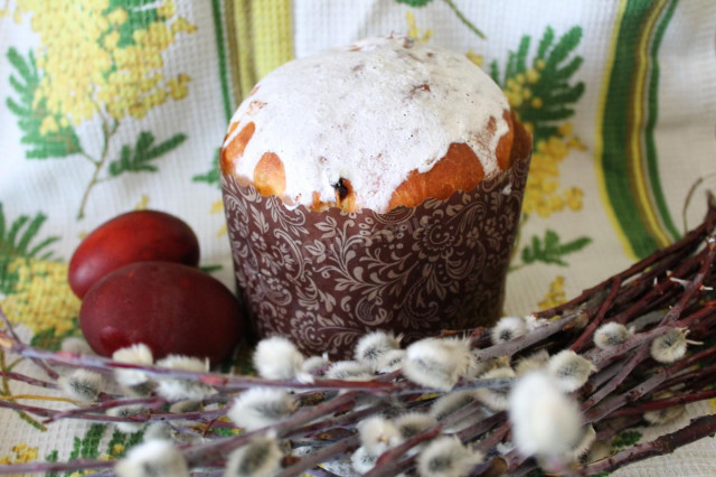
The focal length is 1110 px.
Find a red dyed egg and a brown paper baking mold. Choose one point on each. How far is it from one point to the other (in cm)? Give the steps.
Red dyed egg: pixel (161, 311), depth ≈ 40.8 cm
Brown paper baking mold: pixel (374, 264), depth ≈ 39.3 cm
Gap in the image plane ≈ 8.0 cm
Depth gap = 40.8 - 39.3 = 1.5 cm
Distance = √(gap in the image plane² + depth gap²) = √(8.0² + 1.5²) = 8.1 cm
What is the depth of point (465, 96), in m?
0.404
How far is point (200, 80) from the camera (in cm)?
53.2
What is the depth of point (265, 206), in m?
0.395
